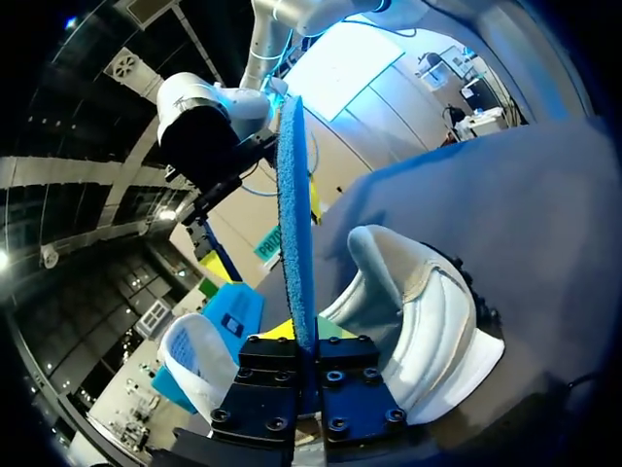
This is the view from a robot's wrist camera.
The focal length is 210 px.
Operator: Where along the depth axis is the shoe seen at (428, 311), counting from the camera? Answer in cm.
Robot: approx. 7.0 cm
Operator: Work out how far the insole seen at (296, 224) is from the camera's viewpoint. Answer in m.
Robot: approx. 0.069 m
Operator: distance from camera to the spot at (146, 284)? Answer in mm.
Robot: approx. 6000 mm
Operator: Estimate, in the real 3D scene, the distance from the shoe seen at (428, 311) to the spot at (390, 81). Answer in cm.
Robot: approx. 279.7 cm
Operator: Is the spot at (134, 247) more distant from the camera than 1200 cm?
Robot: no
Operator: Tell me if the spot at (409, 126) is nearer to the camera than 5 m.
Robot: yes
